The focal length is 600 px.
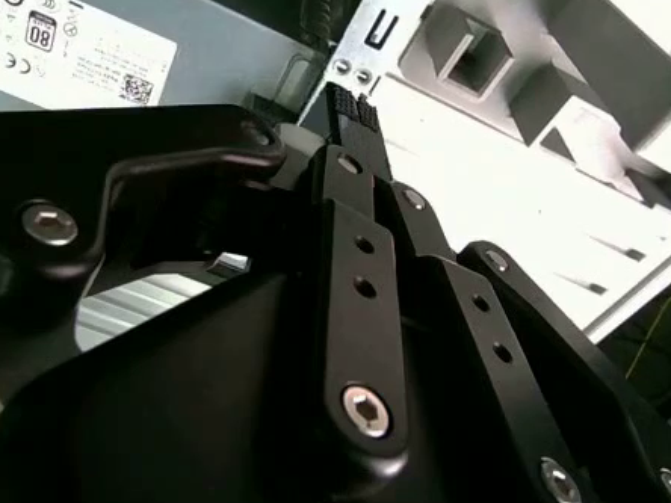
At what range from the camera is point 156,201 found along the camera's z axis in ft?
0.327

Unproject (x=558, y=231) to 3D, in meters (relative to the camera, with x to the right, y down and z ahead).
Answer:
(0.161, -0.014, 0.444)

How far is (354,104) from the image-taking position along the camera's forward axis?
0.165 m

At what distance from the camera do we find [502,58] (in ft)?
1.033

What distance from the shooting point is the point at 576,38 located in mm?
312

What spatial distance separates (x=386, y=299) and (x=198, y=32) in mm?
133

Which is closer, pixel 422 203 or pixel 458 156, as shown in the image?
pixel 422 203

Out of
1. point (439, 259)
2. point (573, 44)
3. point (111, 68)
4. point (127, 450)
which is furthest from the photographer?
point (573, 44)

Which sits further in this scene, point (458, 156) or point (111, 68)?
point (458, 156)

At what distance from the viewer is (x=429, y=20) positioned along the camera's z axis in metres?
0.339

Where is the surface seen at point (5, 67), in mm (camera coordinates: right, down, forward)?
(-112, -62, 193)

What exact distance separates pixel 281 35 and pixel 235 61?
0.018 metres

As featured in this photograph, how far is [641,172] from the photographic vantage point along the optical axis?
1.325ft

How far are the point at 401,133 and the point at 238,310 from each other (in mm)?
322

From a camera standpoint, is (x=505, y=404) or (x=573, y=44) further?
(x=573, y=44)

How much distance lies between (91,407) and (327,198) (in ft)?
0.196

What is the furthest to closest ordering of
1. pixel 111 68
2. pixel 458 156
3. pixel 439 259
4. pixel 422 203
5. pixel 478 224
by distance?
pixel 478 224, pixel 458 156, pixel 111 68, pixel 422 203, pixel 439 259

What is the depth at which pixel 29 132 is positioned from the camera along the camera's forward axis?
0.084 metres

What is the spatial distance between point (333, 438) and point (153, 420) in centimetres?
1.9

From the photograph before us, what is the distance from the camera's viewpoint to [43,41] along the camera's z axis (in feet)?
0.616

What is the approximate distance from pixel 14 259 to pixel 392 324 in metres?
0.050

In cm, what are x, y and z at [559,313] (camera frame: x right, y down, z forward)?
(4.5, 1.3, 12.5)

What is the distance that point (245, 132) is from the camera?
0.380ft
